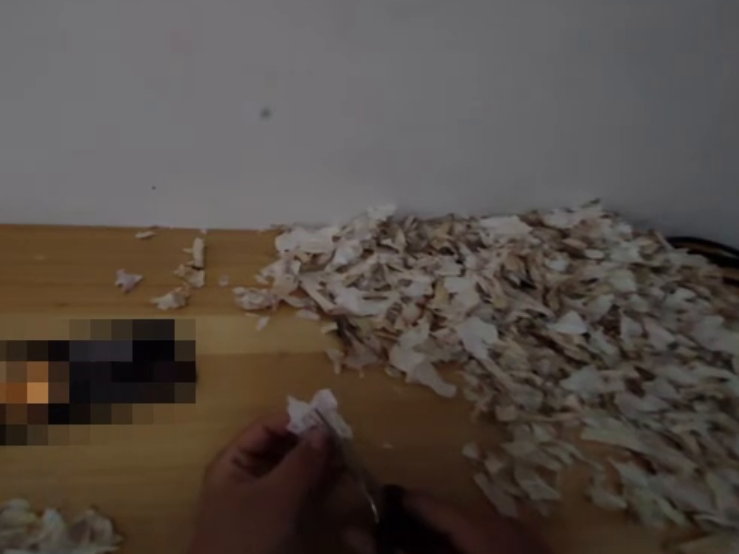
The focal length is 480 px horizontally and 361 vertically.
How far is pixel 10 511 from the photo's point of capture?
10.75 inches

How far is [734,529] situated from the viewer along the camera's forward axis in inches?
17.15

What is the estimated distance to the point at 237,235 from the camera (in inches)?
20.41

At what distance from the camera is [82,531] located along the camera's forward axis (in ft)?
0.930

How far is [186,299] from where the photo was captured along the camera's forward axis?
431mm

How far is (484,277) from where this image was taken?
534 millimetres

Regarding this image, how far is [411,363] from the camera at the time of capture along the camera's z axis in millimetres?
452

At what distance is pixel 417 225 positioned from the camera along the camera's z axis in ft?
1.927

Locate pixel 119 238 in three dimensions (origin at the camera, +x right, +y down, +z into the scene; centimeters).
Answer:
(-26.7, -5.1, 46.9)

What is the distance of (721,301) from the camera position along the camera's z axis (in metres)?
0.581
